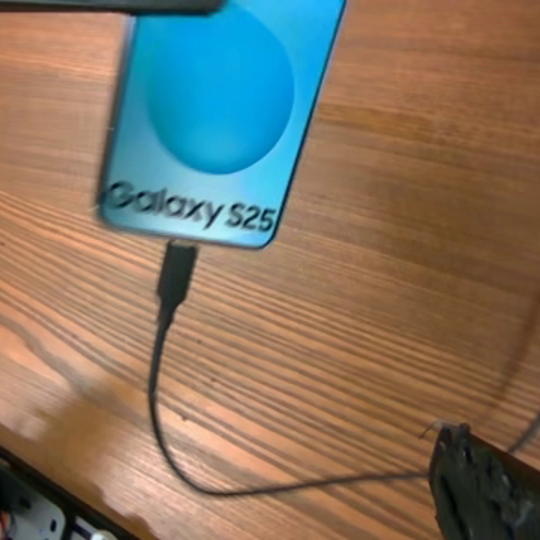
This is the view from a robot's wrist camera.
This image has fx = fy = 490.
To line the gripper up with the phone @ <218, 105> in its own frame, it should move 0.6 cm right and 5.3 cm up.
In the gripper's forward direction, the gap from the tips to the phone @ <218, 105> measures 9.8 cm.
